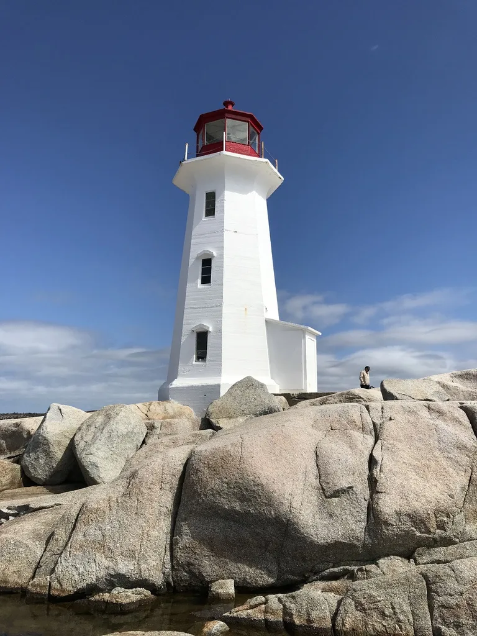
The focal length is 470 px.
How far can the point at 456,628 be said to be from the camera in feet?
21.8

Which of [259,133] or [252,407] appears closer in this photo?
[252,407]

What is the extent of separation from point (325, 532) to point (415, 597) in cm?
172

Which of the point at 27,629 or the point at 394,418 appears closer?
the point at 27,629

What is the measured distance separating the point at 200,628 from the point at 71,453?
662 cm

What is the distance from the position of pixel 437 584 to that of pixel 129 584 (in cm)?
519

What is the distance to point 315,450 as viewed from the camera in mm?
9047

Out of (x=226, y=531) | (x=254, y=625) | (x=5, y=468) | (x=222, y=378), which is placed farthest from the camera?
(x=222, y=378)

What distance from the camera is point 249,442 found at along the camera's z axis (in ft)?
30.0

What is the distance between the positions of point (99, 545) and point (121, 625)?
1556mm

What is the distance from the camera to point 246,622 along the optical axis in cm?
720

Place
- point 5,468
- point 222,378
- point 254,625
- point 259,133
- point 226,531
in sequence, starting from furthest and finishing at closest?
point 259,133
point 222,378
point 5,468
point 226,531
point 254,625

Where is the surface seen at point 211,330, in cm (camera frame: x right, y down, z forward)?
(-113, 53, 1984)

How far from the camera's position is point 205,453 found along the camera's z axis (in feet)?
30.2

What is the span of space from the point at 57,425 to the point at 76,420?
68cm

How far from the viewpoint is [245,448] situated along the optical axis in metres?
9.02

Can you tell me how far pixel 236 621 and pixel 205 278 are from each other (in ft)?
49.5

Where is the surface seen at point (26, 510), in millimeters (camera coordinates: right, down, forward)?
(-4533, 4108, 10117)

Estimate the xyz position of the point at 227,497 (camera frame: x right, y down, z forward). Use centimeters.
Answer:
(-21, 324, 855)

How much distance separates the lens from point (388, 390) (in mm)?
12172

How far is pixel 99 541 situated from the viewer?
28.6ft

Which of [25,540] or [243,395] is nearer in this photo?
[25,540]

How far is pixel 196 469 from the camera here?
9.01m
